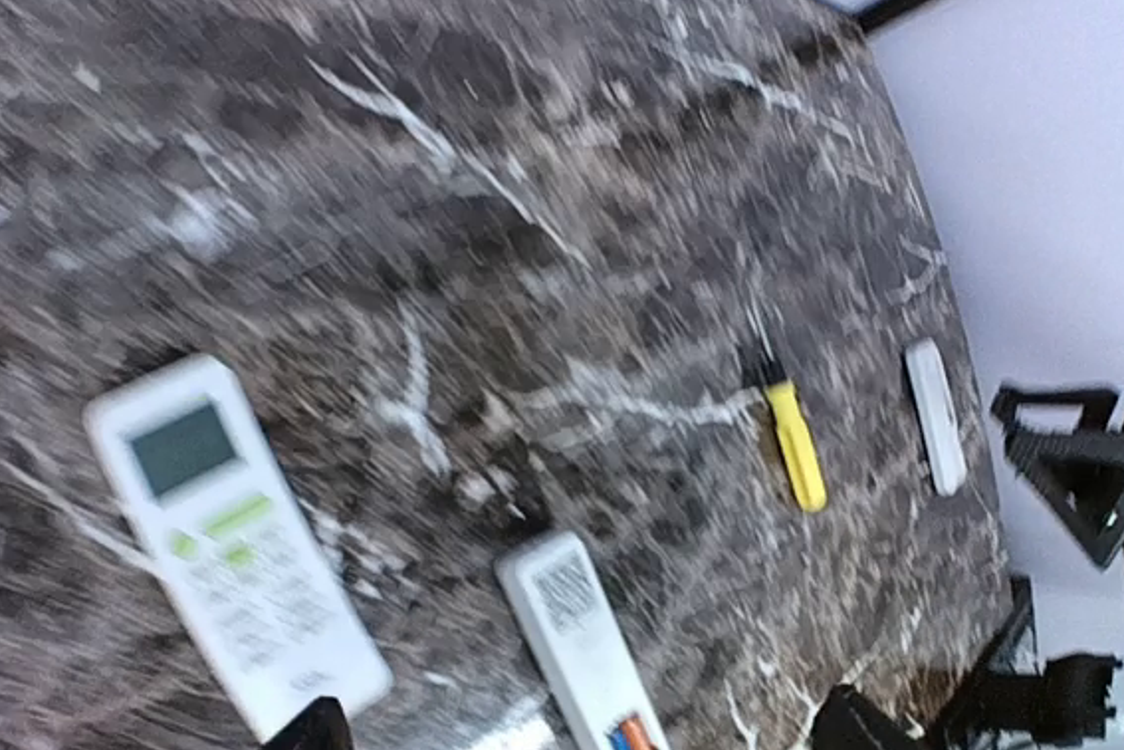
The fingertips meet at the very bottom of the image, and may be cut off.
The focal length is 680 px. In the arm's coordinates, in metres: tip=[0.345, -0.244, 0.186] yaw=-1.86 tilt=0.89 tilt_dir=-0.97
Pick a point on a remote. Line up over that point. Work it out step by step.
Remote: pixel (258, 598)
Spot straight below the gripper: (302, 613)
Error right in the image ≈ -0.016 m
Error up in the image ≈ 0.005 m
Image right, in the arm's axes = (cos(yaw), sin(yaw)) = (cos(-1.86), sin(-1.86)) = (-0.285, -0.958)
Image up, in the arm's axes = (-sin(yaw), cos(yaw)) = (0.958, -0.285)
Move = error right * image right + error up * image up = -0.016 * (-0.285, -0.958) + 0.005 * (0.958, -0.285) = (0.009, 0.014) m
New position = tip + move = (0.345, -0.244) + (0.009, 0.014) = (0.354, -0.230) m
Length of the move = sqrt(0.009^2 + 0.014^2) = 0.017 m
Lined up before the move (within 0.02 m)? 0.017 < 0.02, so yes
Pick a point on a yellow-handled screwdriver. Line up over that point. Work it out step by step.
Yellow-handled screwdriver: pixel (795, 439)
Spot straight below the gripper: (302, 613)
Error right in the image ≈ 0.291 m
Error up in the image ≈ 0.080 m
Image right, in the arm's axes = (cos(yaw), sin(yaw)) = (cos(-1.86), sin(-1.86)) = (-0.285, -0.958)
Image up, in the arm's axes = (-sin(yaw), cos(yaw)) = (0.958, -0.285)
Move = error right * image right + error up * image up = 0.291 * (-0.285, -0.958) + 0.080 * (0.958, -0.285) = (-0.006, -0.302) m
New position = tip + move = (0.345, -0.244) + (-0.006, -0.302) = (0.339, -0.546) m
Length of the move = sqrt((-0.006)^2 + (-0.302)^2) = 0.302 m
Lined up before the move (within 0.02 m)? 0.302 >= 0.02, so no
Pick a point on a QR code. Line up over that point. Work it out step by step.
QR code: pixel (567, 592)
Spot straight below the gripper: (302, 613)
Error right in the image ≈ 0.112 m
Error up in the image ≈ 0.004 m
Image right, in the arm's axes = (cos(yaw), sin(yaw)) = (cos(-1.86), sin(-1.86)) = (-0.285, -0.958)
Image up, in the arm's axes = (-sin(yaw), cos(yaw)) = (0.958, -0.285)
Move = error right * image right + error up * image up = 0.112 * (-0.285, -0.958) + 0.004 * (0.958, -0.285) = (-0.028, -0.108) m
New position = tip + move = (0.345, -0.244) + (-0.028, -0.108) = (0.317, -0.352) m
Length of the move = sqrt((-0.028)^2 + (-0.108)^2) = 0.112 m
Lined up before the move (within 0.02 m)? 0.112 >= 0.02, so no
